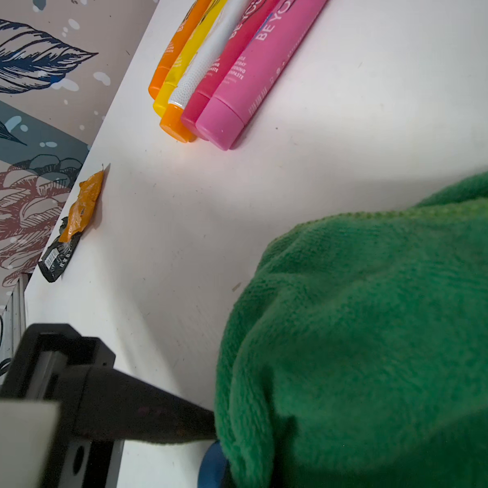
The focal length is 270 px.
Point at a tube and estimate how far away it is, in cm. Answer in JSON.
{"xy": [253, 73], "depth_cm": 18.2}
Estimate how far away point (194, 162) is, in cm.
23.5
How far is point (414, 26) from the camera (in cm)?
13.3
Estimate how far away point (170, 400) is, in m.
0.10
